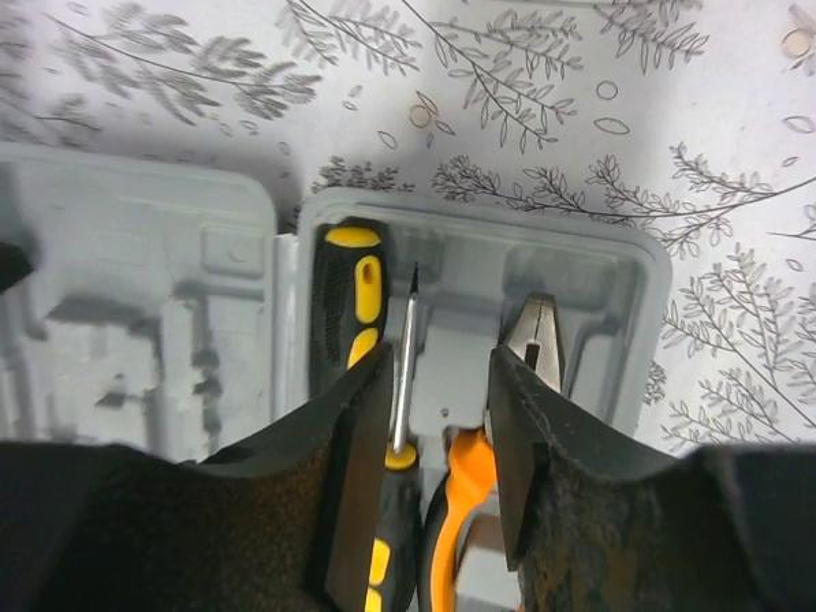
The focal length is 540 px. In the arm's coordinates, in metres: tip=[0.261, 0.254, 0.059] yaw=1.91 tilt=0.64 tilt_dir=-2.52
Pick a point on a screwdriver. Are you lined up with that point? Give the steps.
Screwdriver: at (397, 544)
Going straight down, the gripper lands at: (461, 319)
Gap right in the picture: about -0.023 m
Gap up in the picture: about -0.090 m
Picture right, in the arm's axes = (cos(yaw), sin(yaw)) = (cos(1.91), sin(1.91)) = (-0.333, 0.943)
Picture up, in the arm's axes = (-sin(yaw), cos(yaw)) = (-0.943, -0.333)
Move = gap right * picture right + gap up * picture up = -0.023 * (-0.333, 0.943) + (-0.090) * (-0.943, -0.333) = (0.093, 0.008) m
Goal = tip + move = (0.261, 0.254) + (0.093, 0.008) = (0.354, 0.262) m
Distance to move = sqrt(0.093^2 + 0.008^2) = 0.093 m
Lined up (within 0.02 m)? 0.093 >= 0.02, so no
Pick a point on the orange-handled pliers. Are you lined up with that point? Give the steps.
Orange-handled pliers: at (533, 338)
Going straight down, the gripper lands at: (461, 319)
Gap right in the picture: about 0.025 m
Gap up in the picture: about -0.005 m
Picture right, in the arm's axes = (cos(yaw), sin(yaw)) = (cos(1.91), sin(1.91)) = (-0.333, 0.943)
Picture up, in the arm's axes = (-sin(yaw), cos(yaw)) = (-0.943, -0.333)
Move = gap right * picture right + gap up * picture up = 0.025 * (-0.333, 0.943) + (-0.005) * (-0.943, -0.333) = (-0.004, 0.025) m
Goal = tip + move = (0.261, 0.254) + (-0.004, 0.025) = (0.257, 0.279) m
Distance to move = sqrt((-0.004)^2 + 0.025^2) = 0.025 m
Lined up (within 0.02 m)? 0.025 >= 0.02, so no
